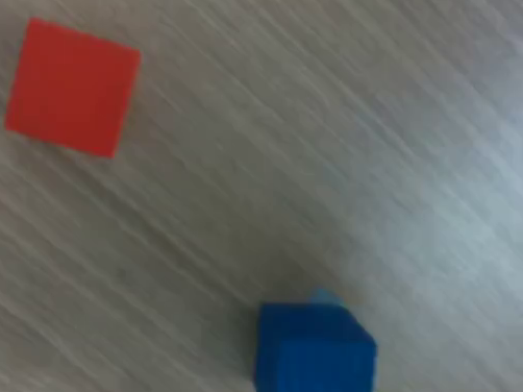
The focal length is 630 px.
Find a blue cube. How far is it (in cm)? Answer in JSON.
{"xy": [316, 352], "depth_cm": 15.9}
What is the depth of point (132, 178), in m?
0.174
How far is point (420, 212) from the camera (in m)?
0.182
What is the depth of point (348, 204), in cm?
18.0
